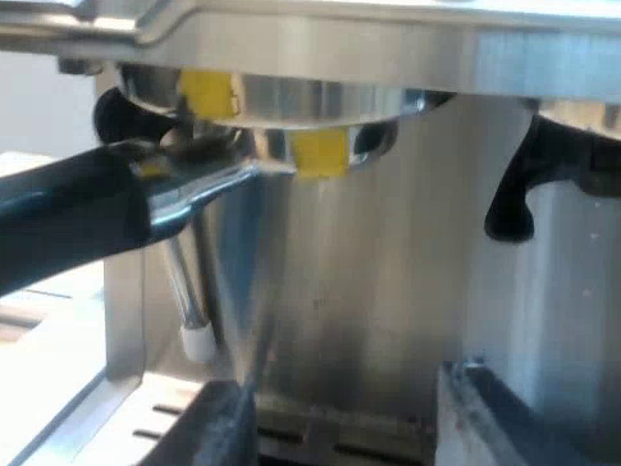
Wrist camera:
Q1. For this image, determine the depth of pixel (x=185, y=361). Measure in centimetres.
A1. 34.0 centimetres

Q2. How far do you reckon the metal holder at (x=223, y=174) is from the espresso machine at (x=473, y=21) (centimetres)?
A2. 10.3 centimetres

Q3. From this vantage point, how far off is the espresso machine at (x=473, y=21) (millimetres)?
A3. 139 millimetres

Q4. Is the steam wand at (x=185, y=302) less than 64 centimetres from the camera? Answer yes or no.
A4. yes

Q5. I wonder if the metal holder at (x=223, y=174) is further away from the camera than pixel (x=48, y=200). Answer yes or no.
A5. yes

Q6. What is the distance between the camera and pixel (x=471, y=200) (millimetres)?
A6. 276 millimetres

